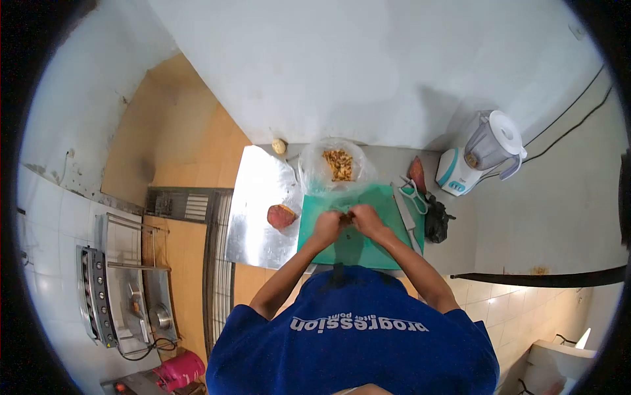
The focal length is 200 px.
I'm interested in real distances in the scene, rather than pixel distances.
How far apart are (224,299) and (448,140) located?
1883 mm

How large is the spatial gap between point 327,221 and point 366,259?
0.729ft

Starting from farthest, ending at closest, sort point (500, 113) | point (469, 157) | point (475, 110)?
1. point (469, 157)
2. point (475, 110)
3. point (500, 113)

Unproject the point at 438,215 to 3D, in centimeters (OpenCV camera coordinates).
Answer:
(39.4, 5.4, 62.7)

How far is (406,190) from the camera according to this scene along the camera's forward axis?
2.335 ft

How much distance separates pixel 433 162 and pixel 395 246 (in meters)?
0.468

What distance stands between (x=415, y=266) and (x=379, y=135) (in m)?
0.483

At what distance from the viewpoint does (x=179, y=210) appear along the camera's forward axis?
1811mm

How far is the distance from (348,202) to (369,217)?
0.535 ft

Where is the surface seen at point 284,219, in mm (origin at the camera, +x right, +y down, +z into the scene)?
(-140, 67, 671)

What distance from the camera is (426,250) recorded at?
80.9 cm

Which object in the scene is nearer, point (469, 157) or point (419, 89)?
point (419, 89)

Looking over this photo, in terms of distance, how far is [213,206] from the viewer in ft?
5.372

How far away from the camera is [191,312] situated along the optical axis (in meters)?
1.359

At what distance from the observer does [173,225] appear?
168.6cm

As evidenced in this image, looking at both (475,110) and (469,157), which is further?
(469,157)

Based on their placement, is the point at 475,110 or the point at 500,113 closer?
the point at 500,113

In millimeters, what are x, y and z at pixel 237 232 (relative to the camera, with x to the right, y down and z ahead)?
(-345, 126, 729)

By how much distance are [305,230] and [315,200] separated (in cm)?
11.4

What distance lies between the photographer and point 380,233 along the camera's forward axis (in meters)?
0.541

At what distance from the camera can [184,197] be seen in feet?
5.990

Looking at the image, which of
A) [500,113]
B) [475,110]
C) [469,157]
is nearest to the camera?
[500,113]

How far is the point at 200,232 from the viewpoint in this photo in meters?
1.563
